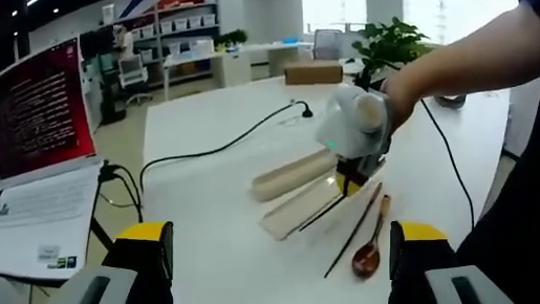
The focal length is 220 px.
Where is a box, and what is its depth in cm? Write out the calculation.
Pixel: (303, 72)
Edge pixels: (284, 73), (342, 71)
Apparent size = √((342 - 284)² + (73 - 71)²) = 58 px
Real size ≈ 30.0 cm
Distance = focal length × real size / apparent size = 220 × 30.0 / 58 = 113.8 cm
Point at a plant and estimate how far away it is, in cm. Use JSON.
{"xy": [394, 42], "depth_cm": 101.7}
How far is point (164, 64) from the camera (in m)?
2.782
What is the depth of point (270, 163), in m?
0.519
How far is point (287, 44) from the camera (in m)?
3.322
